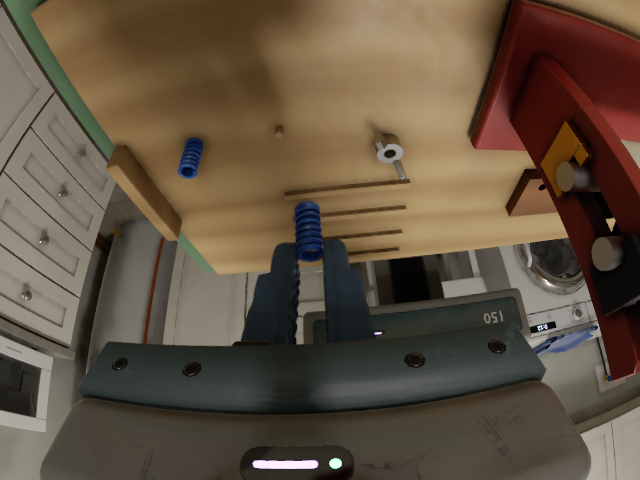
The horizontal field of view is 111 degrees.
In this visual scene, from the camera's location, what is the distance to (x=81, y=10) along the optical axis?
0.11m

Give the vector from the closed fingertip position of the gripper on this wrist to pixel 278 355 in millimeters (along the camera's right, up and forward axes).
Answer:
(-5, -17, -91)

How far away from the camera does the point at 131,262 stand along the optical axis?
1571mm

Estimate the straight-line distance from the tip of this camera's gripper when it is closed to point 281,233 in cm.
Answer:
15.5

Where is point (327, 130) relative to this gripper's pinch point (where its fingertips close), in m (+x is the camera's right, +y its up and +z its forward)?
(0.009, 0.081, 0.046)

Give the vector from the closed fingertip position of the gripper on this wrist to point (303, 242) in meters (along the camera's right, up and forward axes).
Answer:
(-0.003, 0.008, -0.014)

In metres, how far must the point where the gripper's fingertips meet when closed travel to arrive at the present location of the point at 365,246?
0.19

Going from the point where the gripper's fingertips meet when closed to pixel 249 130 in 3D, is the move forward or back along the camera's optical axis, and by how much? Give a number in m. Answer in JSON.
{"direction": "forward", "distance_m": 0.042}

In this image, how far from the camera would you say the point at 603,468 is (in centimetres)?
94.5

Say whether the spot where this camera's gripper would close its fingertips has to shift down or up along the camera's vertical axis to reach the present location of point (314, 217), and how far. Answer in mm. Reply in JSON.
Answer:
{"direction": "up", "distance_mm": 20}

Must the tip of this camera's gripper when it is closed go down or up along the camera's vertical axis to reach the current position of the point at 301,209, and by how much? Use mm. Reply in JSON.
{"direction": "up", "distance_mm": 24}

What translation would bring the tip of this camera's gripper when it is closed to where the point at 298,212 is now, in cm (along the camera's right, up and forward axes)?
(-0.6, 2.3, -0.4)

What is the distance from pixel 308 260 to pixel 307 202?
0.092ft

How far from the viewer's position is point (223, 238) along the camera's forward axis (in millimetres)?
317

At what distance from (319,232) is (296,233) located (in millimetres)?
11

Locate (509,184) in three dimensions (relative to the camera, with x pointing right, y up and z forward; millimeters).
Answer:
(169, 50, 260)

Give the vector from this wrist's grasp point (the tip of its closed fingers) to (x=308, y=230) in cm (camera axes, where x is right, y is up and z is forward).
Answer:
(-0.1, 1.4, -1.1)

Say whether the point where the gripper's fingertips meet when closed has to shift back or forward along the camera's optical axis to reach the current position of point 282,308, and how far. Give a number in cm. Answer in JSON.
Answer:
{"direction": "back", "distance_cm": 5.3}

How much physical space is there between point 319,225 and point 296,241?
0.56 inches

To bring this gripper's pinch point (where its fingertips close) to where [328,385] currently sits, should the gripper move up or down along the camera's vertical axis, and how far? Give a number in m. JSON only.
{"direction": "down", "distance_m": 0.020}
